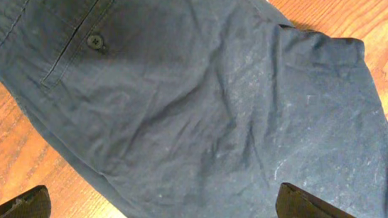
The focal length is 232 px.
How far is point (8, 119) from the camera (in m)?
0.253
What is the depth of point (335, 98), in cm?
25.4
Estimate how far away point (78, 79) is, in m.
0.241
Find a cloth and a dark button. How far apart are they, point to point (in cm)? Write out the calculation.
Cloth: at (206, 113), depth ≈ 24.8 cm
Dark button: at (94, 41), depth ≈ 23.5 cm
Gap across the image ≈ 13.7 cm
Depth gap = 24.8 − 23.5 = 1.3 cm
Straight-line distance = √(gap across the image² + depth gap²) = √(13.7² + 1.3²) = 13.8 cm
